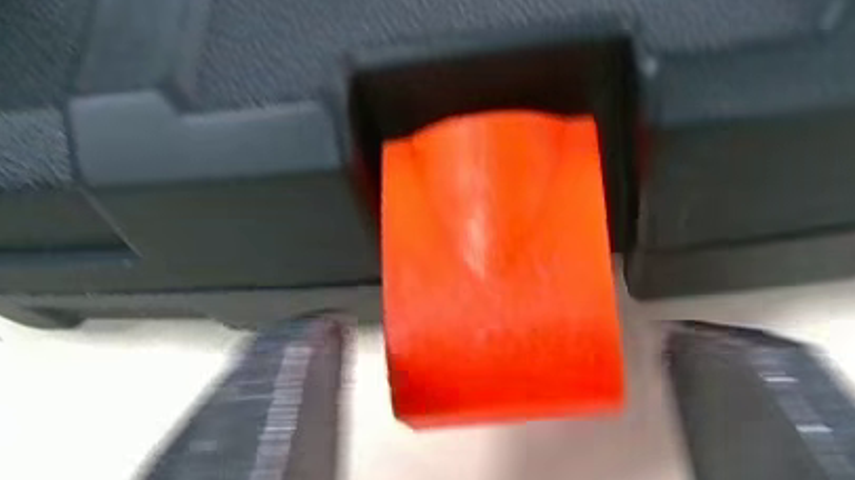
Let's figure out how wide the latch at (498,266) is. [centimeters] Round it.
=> 3 cm
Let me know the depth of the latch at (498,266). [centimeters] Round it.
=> 10 cm
